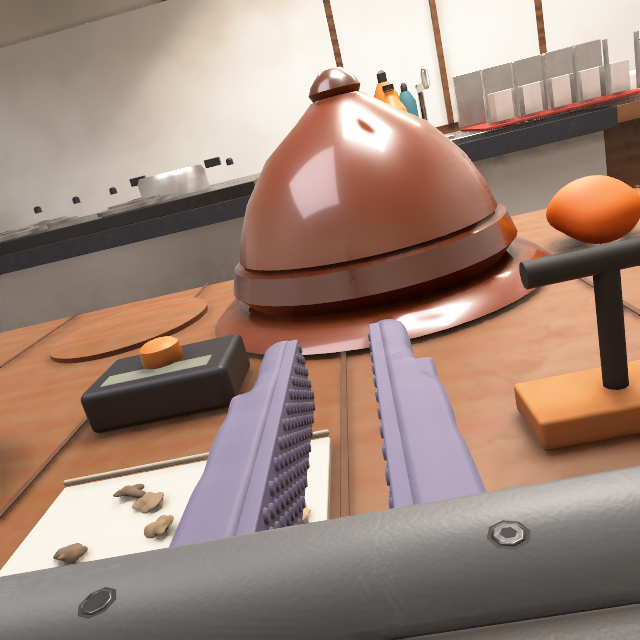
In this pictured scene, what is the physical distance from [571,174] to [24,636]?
199.8 cm

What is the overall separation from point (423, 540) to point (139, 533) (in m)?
0.347

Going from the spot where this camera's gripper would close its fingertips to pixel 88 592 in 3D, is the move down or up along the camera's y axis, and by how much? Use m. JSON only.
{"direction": "down", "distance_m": 0.020}

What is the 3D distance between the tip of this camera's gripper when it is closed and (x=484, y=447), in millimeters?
233

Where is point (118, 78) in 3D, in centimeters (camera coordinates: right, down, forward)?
(-93.1, -111.6, 259.1)

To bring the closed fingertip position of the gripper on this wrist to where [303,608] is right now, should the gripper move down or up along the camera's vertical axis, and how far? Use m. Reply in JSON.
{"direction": "down", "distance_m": 0.017}

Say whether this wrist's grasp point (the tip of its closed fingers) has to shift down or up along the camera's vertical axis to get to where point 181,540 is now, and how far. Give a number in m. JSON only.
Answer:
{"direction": "down", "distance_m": 0.023}

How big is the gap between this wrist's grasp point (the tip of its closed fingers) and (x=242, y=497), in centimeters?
8.7

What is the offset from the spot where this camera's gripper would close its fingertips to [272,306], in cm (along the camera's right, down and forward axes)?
(-6.3, -3.1, 48.1)

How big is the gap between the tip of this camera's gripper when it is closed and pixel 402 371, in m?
0.049

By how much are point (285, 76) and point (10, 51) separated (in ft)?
4.157

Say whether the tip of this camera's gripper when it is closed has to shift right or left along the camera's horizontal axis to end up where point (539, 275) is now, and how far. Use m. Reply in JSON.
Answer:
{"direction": "right", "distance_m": 0.128}

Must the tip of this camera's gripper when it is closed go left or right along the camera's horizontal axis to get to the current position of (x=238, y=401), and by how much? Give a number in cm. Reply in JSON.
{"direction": "left", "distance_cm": 2.8}

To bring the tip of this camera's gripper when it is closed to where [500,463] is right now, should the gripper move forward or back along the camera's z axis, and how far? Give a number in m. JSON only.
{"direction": "forward", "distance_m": 0.175}

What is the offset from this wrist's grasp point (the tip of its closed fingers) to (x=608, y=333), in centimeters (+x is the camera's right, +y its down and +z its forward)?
(17.7, -0.6, 17.2)

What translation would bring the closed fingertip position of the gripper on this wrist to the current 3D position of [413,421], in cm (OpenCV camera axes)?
(1.2, 0.6, -7.1)

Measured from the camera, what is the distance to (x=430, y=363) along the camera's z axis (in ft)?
0.456

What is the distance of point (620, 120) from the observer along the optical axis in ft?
5.437

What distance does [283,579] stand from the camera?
66mm

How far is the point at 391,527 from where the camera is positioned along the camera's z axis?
70mm
